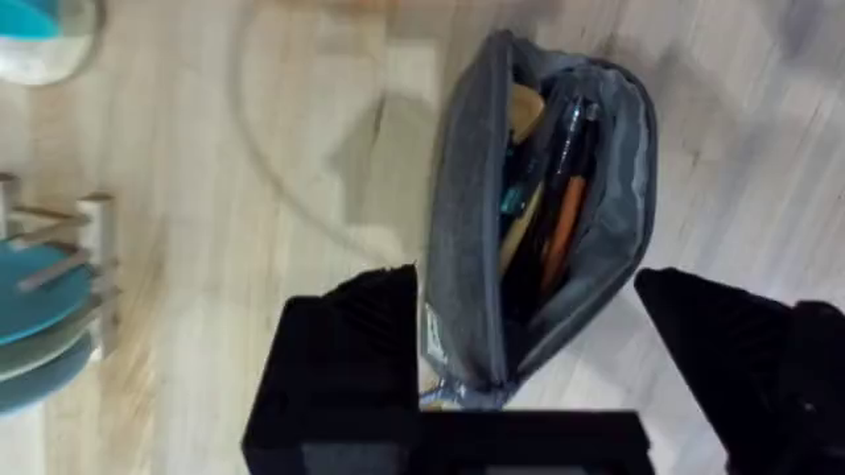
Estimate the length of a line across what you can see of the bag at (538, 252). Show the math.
Physical size ~ 18.4 cm
Edge pixels: (528, 379), (556, 51)
Size in pixels = sqrt((556 - 528)**2 + (379 - 51)**2) = 329 px
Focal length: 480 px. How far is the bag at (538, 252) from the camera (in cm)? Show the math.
Distance from the camera = focal length * physical size / size in pixels = 480 * 18.4 / 329 = 26.8 cm
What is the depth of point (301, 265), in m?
0.35
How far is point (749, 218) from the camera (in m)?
0.33
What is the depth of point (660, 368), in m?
0.37
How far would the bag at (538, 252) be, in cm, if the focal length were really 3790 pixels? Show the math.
Distance from the camera = focal length * physical size / size in pixels = 3790 * 18.4 / 329 = 212.0 cm
